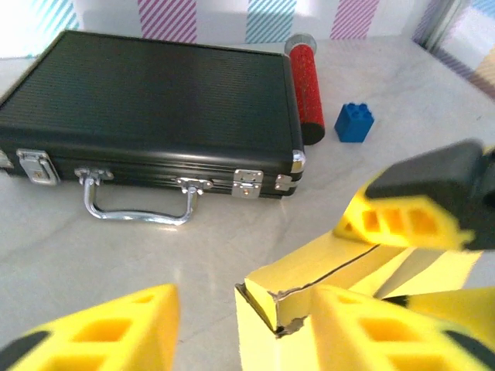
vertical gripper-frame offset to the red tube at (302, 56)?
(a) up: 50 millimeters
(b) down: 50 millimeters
a
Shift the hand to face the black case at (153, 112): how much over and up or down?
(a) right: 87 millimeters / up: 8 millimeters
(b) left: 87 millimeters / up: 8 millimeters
b
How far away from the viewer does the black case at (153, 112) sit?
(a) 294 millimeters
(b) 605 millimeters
a
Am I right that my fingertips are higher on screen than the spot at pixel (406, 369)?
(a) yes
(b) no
a
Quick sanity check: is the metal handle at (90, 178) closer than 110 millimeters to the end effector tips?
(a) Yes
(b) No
b
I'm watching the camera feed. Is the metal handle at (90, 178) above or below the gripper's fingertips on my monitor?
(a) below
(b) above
b
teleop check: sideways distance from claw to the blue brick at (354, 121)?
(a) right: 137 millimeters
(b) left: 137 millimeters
a
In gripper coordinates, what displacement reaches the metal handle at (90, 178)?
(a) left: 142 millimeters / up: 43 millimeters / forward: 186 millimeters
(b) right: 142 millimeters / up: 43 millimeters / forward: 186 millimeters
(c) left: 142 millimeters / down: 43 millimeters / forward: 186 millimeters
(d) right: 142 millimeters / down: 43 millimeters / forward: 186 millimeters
c
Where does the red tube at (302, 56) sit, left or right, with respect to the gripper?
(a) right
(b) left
a
